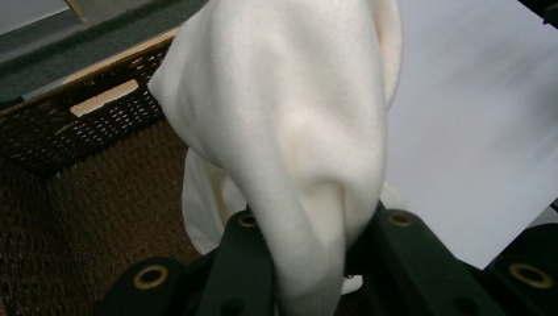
1. Which of these is closer to the viewer: the spot at pixel [384, 219] or the spot at pixel [67, 174]?
The spot at pixel [384, 219].
2. Is the gap between the camera and the spot at pixel [67, 183] smaller than 20 centimetres?
No.
3. Depth reading at the spot at pixel [531, 131] in centimeters? Roughly is fine. Write numbers in words.
Forty-five centimetres.
4. distance from the spot at pixel [425, 44] to the spot at pixel [152, 107] in centimeters? Roughly is fine. Write numbers in words.
Forty-seven centimetres.
5. How far is the spot at pixel [152, 107] from where the picture was taken in centimeters? Roughly is fine. Write numbers in words.
Thirty-nine centimetres.
6. Between the spot at pixel [96, 123] and the spot at pixel [425, 44], what's closest to the camera?
The spot at pixel [96, 123].
7. Between the spot at pixel [384, 219] and the spot at pixel [67, 174], how far is it in centimeters? Roughly is fine. Write numbers in words.
Forty-three centimetres.
8. How far is the spot at pixel [531, 131] away from the spot at pixel [67, 183] in centimeters? Roughly is fine. Write numbers in words.
Sixty-eight centimetres.
